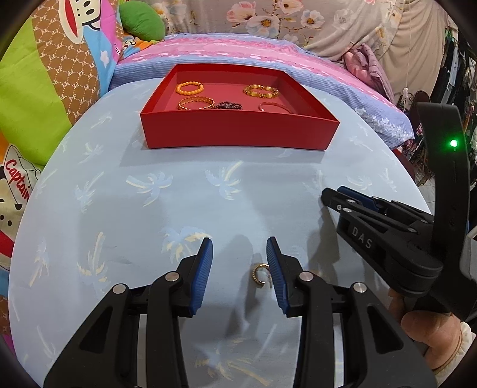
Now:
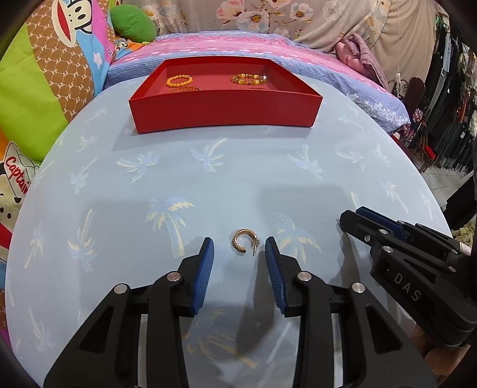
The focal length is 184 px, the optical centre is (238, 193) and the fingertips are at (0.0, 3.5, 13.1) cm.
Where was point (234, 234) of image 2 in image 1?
[253, 268]
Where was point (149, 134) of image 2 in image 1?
[159, 150]
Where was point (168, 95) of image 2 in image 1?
[181, 112]
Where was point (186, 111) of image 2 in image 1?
[202, 130]
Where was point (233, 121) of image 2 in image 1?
[249, 143]
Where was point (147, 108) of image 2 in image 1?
[159, 123]
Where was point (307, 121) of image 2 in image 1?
[321, 145]
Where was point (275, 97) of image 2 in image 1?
[294, 121]
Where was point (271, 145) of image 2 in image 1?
[287, 172]
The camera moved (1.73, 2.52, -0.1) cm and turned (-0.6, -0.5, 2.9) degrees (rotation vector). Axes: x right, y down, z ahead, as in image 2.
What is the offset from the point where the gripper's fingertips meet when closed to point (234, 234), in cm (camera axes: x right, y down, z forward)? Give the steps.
Same point in image 1: (253, 268)
Lens distortion: too large to triangulate
Depth by eye ≈ 13.5 cm
Right of the camera = (x − centre x) × depth ÷ focal length = (234 − 238) × 13.5 ÷ 184 = -0.3 cm
Down from the camera = (y − centre y) × depth ÷ focal length = (234 − 193) × 13.5 ÷ 184 = 3.0 cm
From the fingertips = (right, down, depth) − fingertips = (-0.3, 3.0, 13.5) − (0.0, 3.5, 13.1) = (-0.3, -0.5, 0.4) cm
Between the fingers? maybe
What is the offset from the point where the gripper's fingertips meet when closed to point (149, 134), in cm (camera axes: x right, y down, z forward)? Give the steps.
Same point in image 1: (159, 150)
Lens distortion: too large to triangulate
Depth by eye ≈ 20.2 cm
Right of the camera ≈ -11.2 cm
Down from the camera ≈ -7.4 cm
From the fingertips = (right, down, depth) − fingertips = (-11.2, -7.4, 20.2) − (0.0, 3.5, 13.1) = (-11.2, -10.9, 7.1) cm
Between the fingers? no
